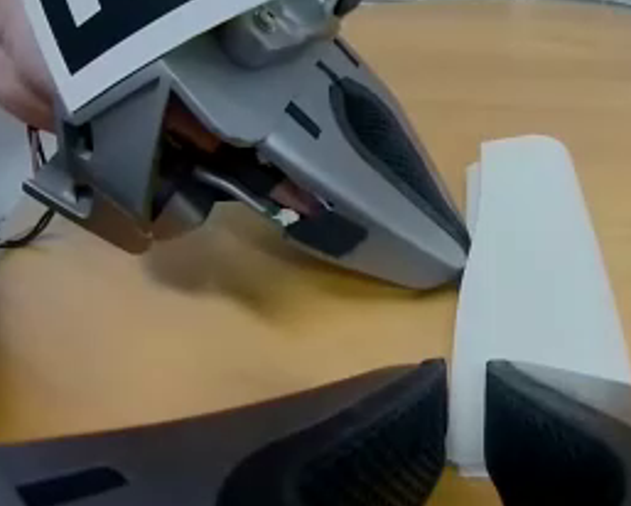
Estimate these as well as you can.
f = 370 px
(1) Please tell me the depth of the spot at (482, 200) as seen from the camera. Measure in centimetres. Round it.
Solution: 16
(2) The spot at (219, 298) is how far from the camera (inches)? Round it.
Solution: 8
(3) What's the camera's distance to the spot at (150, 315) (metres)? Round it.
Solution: 0.22
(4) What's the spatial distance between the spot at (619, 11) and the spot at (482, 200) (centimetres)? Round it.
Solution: 65
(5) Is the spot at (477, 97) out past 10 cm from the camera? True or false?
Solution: True.
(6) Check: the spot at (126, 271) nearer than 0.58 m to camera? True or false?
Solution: True.
